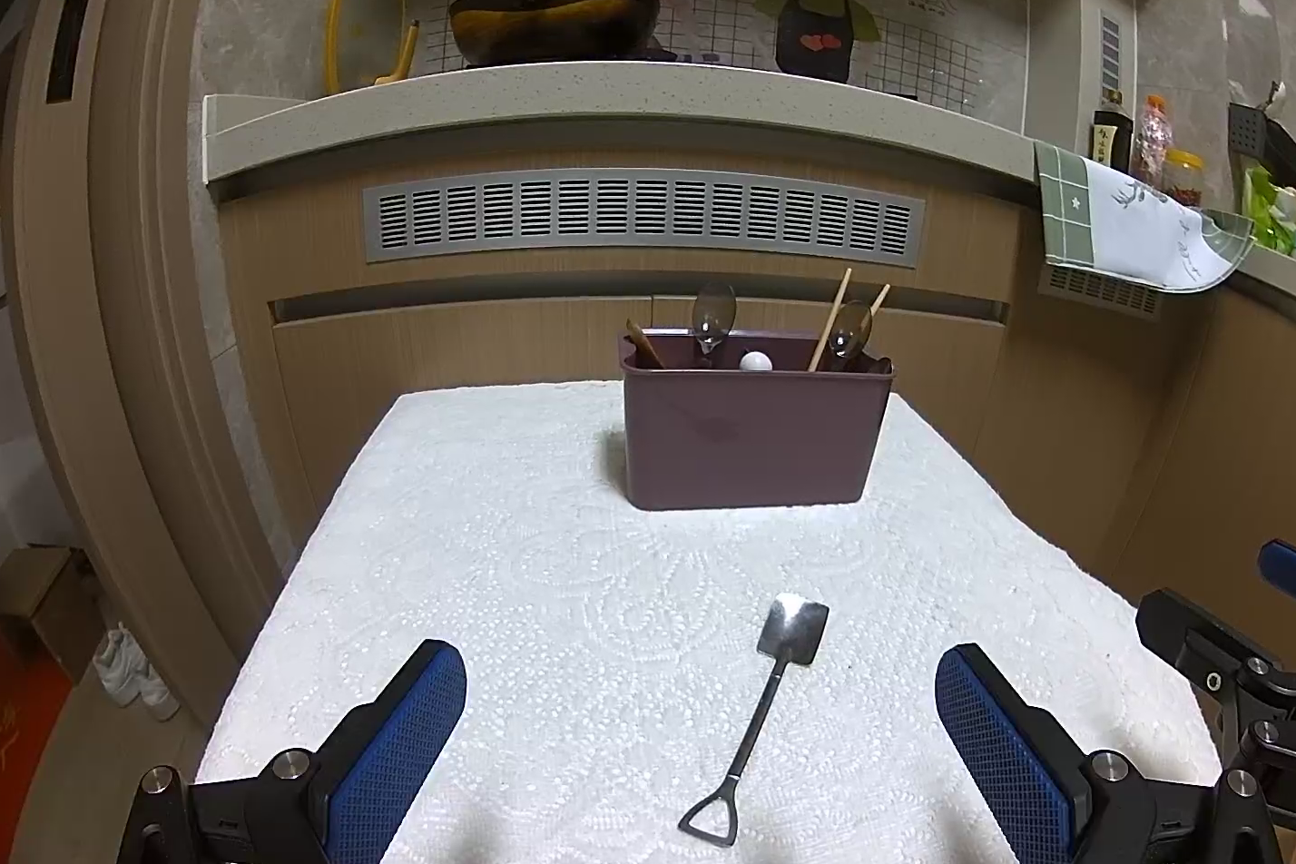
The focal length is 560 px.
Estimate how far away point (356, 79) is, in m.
0.534
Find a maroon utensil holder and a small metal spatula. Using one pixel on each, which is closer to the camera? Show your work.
Maroon utensil holder: at (723, 436), depth ~ 36.8 cm
Small metal spatula: at (789, 636), depth ~ 29.2 cm
Comparison: 29.2 < 36.8
Closer: small metal spatula
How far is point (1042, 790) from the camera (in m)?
0.063
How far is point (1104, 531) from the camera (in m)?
0.854
